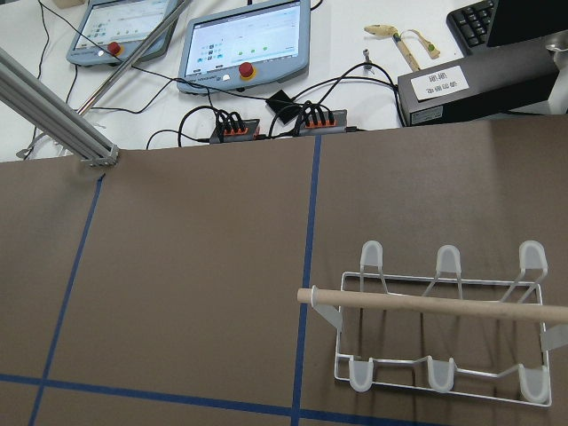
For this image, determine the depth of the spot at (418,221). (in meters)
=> About 0.550 meters.
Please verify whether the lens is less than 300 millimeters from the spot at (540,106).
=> No.
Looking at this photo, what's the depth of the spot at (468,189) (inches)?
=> About 21.5 inches.
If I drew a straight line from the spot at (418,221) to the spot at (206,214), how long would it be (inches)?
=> About 12.6 inches.
